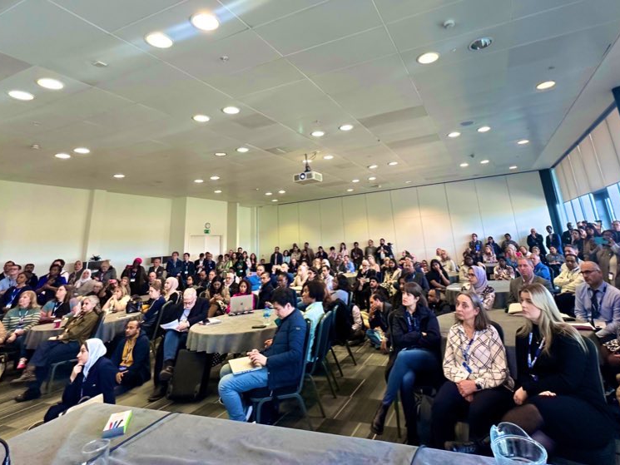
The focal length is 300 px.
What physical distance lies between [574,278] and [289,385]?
4.28 metres

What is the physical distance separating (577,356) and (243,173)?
785 cm

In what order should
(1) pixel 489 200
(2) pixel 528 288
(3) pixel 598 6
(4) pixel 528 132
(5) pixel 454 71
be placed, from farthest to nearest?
(1) pixel 489 200
(4) pixel 528 132
(5) pixel 454 71
(3) pixel 598 6
(2) pixel 528 288

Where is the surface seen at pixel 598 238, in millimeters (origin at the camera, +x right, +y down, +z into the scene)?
(5724, 115, 5336)

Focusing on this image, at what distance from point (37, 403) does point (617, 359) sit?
6.01m

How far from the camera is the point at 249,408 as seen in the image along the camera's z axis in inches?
106

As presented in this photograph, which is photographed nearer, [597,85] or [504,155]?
[597,85]

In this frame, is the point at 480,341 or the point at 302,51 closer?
the point at 480,341

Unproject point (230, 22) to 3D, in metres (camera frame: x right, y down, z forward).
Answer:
(-0.73, -2.01, 2.93)

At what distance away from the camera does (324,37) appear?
3.12 m

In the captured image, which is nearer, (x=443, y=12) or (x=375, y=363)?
(x=443, y=12)

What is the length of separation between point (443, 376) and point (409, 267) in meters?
3.42

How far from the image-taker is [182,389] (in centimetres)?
364

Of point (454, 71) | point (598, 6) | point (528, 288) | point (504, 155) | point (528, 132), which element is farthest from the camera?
point (504, 155)

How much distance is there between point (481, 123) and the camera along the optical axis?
18.2 feet

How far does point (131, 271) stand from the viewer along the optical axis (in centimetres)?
936

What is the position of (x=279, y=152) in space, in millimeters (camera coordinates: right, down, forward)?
(-630, -1793, 6760)

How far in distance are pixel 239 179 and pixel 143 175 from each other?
239 cm

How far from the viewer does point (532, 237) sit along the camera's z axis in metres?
9.16

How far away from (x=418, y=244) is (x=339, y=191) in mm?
3763

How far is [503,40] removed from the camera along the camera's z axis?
3188 mm

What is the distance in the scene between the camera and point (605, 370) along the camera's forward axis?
2195 mm

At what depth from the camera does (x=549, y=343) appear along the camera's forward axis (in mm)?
1870
